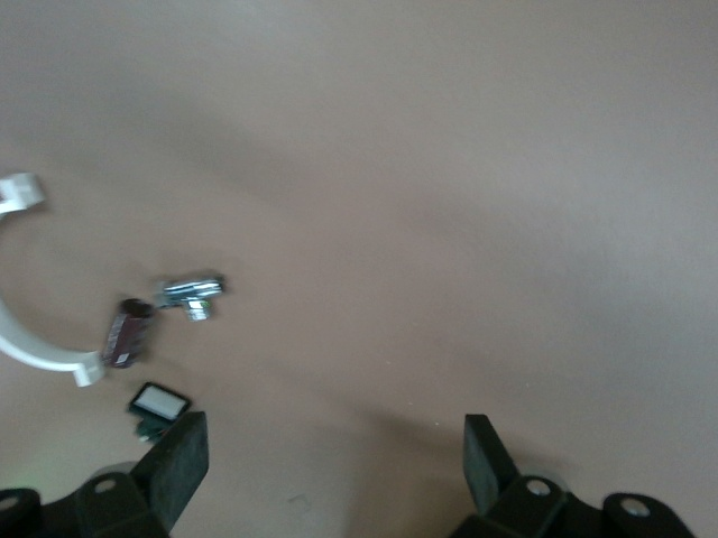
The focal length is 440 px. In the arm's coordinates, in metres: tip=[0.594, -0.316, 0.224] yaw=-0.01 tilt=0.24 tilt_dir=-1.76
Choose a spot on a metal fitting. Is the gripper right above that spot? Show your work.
Metal fitting: pixel (191, 294)
Where the gripper would land: (361, 263)
Offset right in the image ≈ -0.149 m
Offset up in the image ≈ -0.022 m
Image right, in the arm's axes = (cos(yaw), sin(yaw)) = (cos(-0.01), sin(-0.01)) = (1.000, -0.010)
Image up, in the arm's axes = (-sin(yaw), cos(yaw)) = (0.010, 1.000)
Move = offset right × image right + offset up × image up = -0.149 × (1.000, -0.010) + (-0.022) × (0.010, 1.000) = (-0.149, -0.021) m
Target = tip + move = (0.594, -0.316) + (-0.149, -0.021) = (0.445, -0.337) m
Length of the move = √((-0.149)² + (-0.021)²) = 0.150 m
Lined up (within 0.02 m)? 0.150 ≥ 0.02, so no
